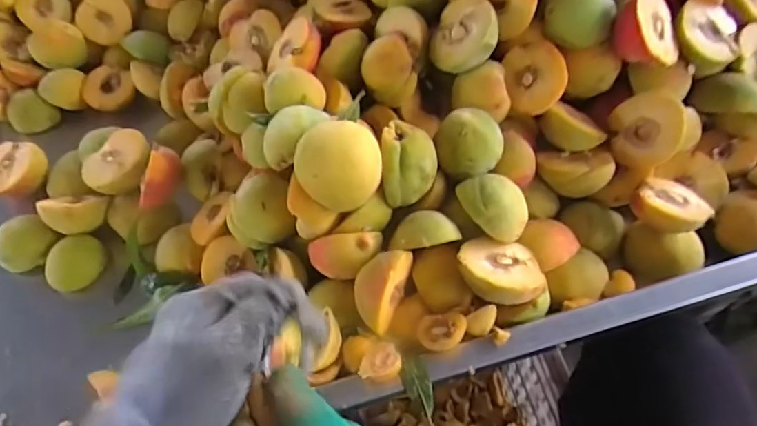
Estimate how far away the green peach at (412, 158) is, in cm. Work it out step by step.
Edge pixels: (400, 120), (403, 207)
True size ≈ 7.0 cm
Size in pixels = √((403 − 400)² + (207 − 120)²) = 87 px
Focal length ≈ 520 px
Distance = focal length × true size ÷ size in pixels = 520 × 7.0 ÷ 87 = 41.8 cm
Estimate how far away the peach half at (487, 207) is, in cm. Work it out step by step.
Edge pixels: (464, 180), (520, 236)
True size ≈ 6.5 cm
Size in pixels = √((520 − 464)² + (236 − 180)²) = 79 px
Distance = focal length × true size ÷ size in pixels = 520 × 6.5 ÷ 79 = 42.8 cm
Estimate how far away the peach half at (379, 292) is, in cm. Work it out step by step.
Edge pixels: (402, 250), (379, 335)
True size ≈ 6.7 cm
Size in pixels = √((402 − 379)² + (335 − 250)²) = 88 px
Distance = focal length × true size ÷ size in pixels = 520 × 6.7 ÷ 88 = 39.6 cm
